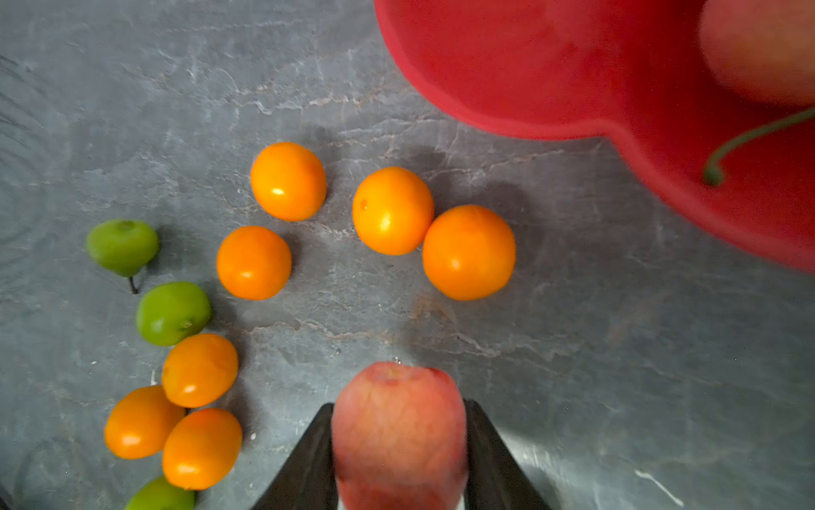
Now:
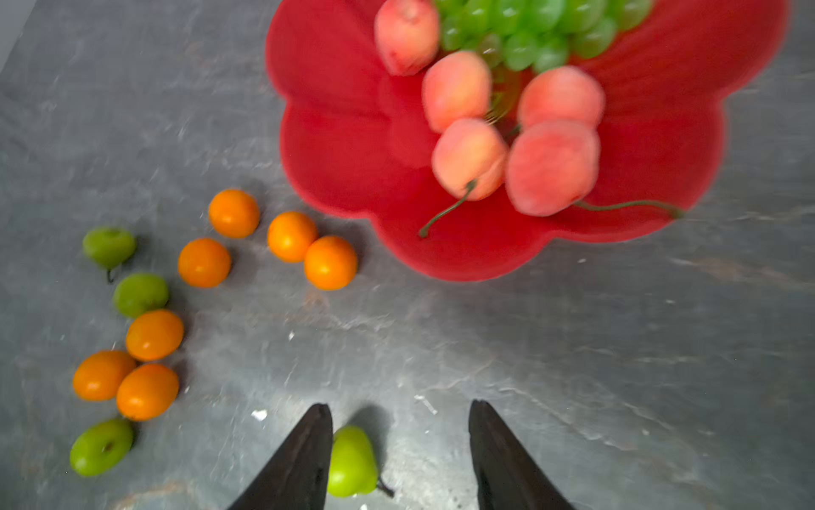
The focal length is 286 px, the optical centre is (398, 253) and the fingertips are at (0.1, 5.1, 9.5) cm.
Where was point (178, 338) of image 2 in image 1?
[232, 369]
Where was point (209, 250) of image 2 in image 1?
[259, 244]
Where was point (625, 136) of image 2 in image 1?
out of view
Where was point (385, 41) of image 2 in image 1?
out of view
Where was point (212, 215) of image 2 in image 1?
[255, 187]
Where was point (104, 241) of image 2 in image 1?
[116, 240]
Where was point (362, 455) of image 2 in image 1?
out of view
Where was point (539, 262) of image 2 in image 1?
out of view
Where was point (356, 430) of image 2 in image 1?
out of view
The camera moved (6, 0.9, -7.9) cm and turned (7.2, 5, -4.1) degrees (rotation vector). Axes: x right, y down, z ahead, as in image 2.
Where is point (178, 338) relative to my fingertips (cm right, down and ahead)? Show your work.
Match in image 1: (232, 369)
Lens distortion: small
With the camera's turn undone = (232, 369) rotated by (-7.2, -5, 4.1) degrees = (174, 407)
Disparity in y = 407 - 338 = 69 px
Pixels from centre = 407 - 253 = 154 px
Depth = (focal length * move down - pixels from centre * move ahead) / disparity = (286 * 0.9 - 154 * (-7.9)) / 69 = (257.4 - (-1216.6)) / 69 = 1474 / 69 = 21.4 cm
Right of the camera: about -16.5 cm
Down from the camera: about 5.9 cm
From the fingertips = (right, down, depth) - fingertips = (-16.5, 5.9, 21.4) - (0.1, 5.1, 9.5) = (-16.6, 0.8, 11.9) cm
Between the fingers? no
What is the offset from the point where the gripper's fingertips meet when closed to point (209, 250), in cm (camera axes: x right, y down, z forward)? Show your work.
Match in image 1: (259, 244)
Lens distortion: small
With the camera's turn undone = (259, 244) rotated by (-7.2, -5, 4.1) degrees = (226, 269)
Disparity in y = 269 - 250 = 19 px
Pixels from centre = 269 - 253 = 16 px
Depth = (focal length * move down - pixels from centre * move ahead) / disparity = (286 * 0.9 - 16 * (-7.9)) / 19 = (257.4 - (-126.4)) / 19 = 383.8 / 19 = 20.2 cm
Right of the camera = (x - centre x) * depth / focal length = (209 - 398) * 20.2 / 286 = -13.3 cm
Down from the camera = (y - centre y) * depth / focal length = (250 - 253) * 20.2 / 286 = -0.2 cm
From the fingertips = (right, down, depth) - fingertips = (-13.3, -0.2, 20.2) - (0.1, 5.1, 9.5) = (-13.4, -5.3, 10.7) cm
Between the fingers? no
